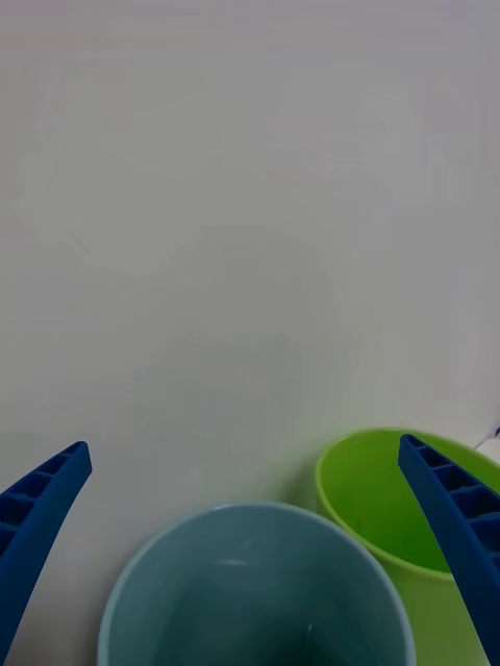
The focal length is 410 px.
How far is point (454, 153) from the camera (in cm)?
39.8
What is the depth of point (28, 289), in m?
0.195
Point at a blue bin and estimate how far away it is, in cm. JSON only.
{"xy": [256, 589], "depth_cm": 30.7}
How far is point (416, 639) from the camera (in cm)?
27.3
